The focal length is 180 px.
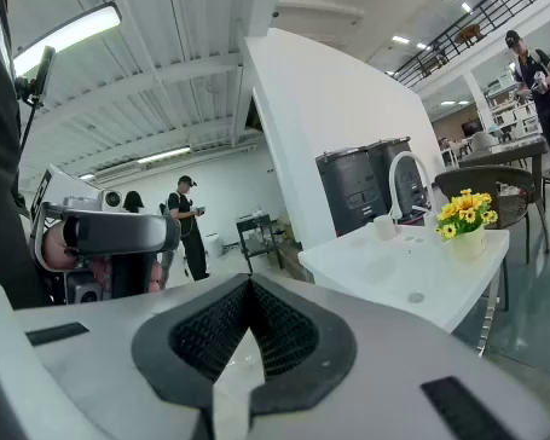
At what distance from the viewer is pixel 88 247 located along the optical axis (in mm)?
96

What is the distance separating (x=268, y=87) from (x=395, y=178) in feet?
5.679

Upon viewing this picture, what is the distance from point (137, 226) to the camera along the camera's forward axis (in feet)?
0.334

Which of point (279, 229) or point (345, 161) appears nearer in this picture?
point (345, 161)

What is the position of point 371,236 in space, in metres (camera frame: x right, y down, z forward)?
(0.486, 0.092, 0.894)

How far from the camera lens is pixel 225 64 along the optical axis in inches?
62.37

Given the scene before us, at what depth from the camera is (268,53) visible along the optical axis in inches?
51.65

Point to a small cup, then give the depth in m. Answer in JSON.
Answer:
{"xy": [383, 227], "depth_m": 0.801}

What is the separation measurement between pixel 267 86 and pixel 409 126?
309.9 centimetres

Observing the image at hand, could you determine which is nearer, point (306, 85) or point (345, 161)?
point (345, 161)

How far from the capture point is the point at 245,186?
4118 millimetres

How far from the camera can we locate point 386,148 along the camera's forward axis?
1.910 metres

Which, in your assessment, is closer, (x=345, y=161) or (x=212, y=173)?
(x=345, y=161)

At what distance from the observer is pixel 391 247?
0.748 meters

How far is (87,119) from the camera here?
1561 mm

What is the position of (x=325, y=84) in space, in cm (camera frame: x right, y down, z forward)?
(83.3, -200.1, 226.7)

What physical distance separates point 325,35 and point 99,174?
6325 mm

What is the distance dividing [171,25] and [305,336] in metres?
2.215
